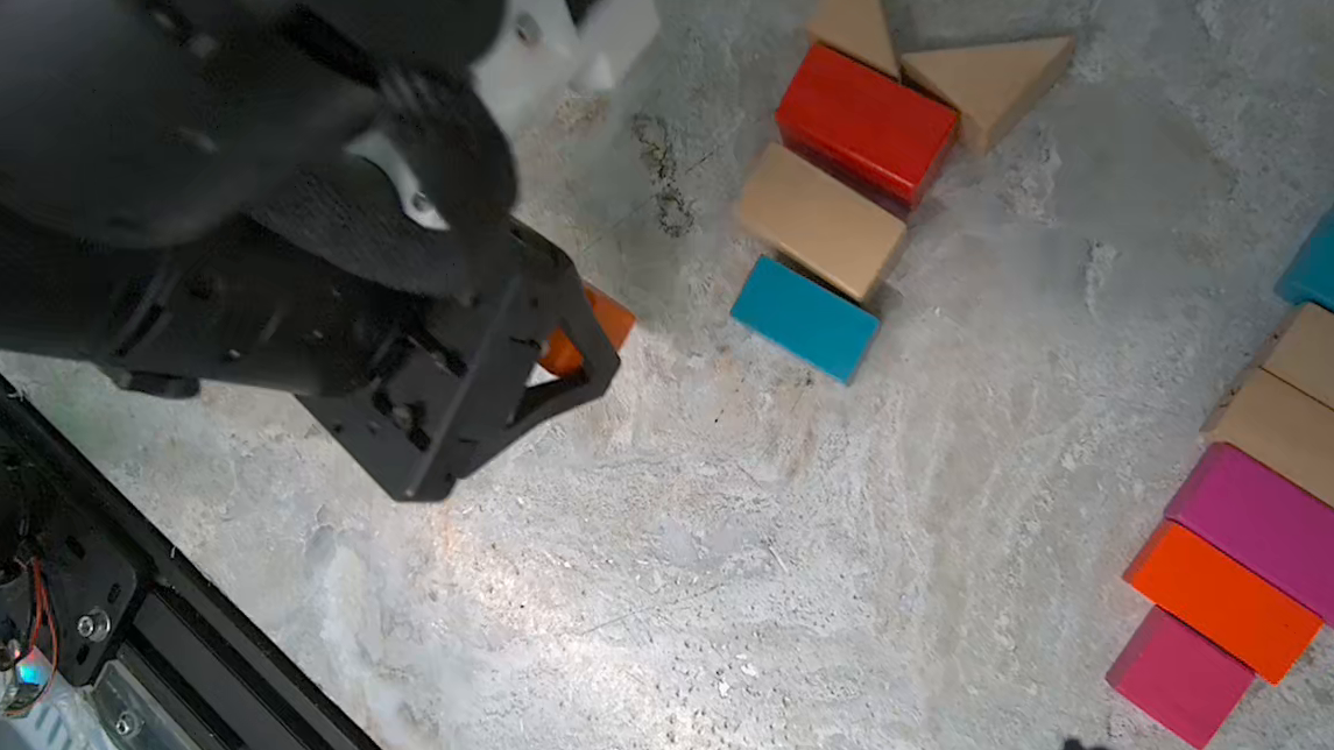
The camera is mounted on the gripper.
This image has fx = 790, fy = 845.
> Please determine how far apart the red block at (859, 120) and the pink cube at (1170, 673) are. Use cm.
~20.6 centimeters
> I'd like the distance from the camera to the pink cube at (1170, 673). Use cm.
~26.0 centimeters
> What would a ruler say the red block at (859, 120) is, lengthwise in cm?
~6.1 centimeters
> How far into the scene is the red block at (859, 120), counting from the camera in cm?
~29.1 centimeters
